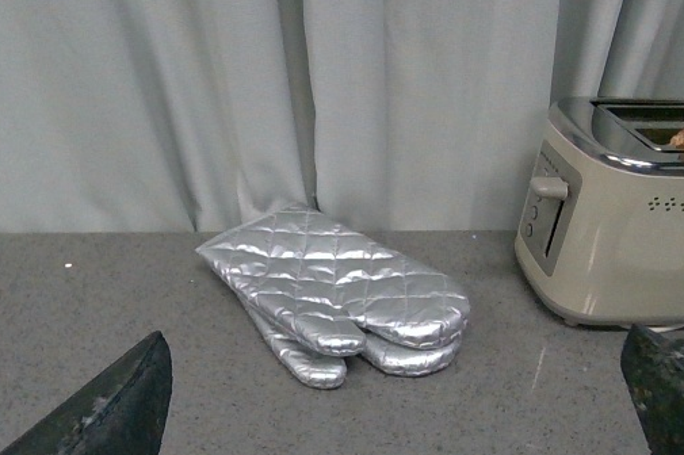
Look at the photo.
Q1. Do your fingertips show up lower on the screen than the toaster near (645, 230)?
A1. Yes.

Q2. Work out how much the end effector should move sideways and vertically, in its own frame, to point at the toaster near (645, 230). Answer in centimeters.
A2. Shift 25.1 cm right and 15.2 cm down.

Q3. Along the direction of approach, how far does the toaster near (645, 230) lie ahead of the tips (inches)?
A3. 12.7 in in the pointing direction.

